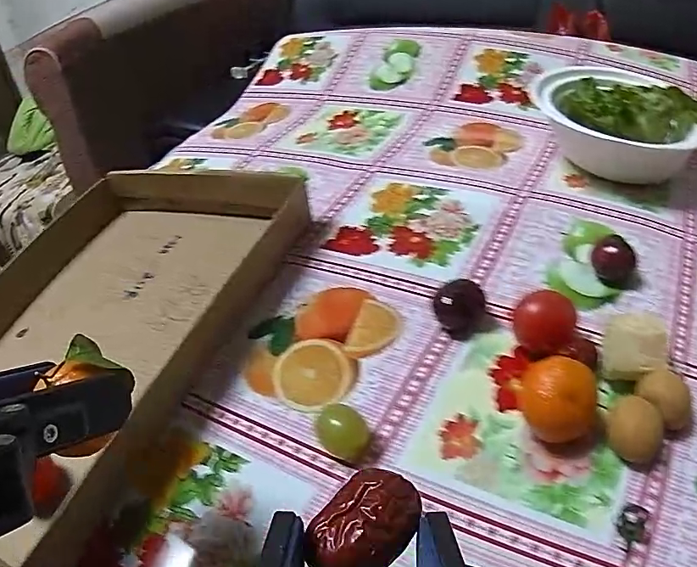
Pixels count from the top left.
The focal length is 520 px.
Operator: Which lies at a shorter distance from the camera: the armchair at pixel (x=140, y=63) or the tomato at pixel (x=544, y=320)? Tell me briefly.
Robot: Closer: the tomato
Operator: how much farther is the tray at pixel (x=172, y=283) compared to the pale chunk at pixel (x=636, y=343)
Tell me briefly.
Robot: About 4.8 inches further away.
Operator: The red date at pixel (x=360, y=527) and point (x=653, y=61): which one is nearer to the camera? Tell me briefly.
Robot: The red date at pixel (x=360, y=527), it seems.
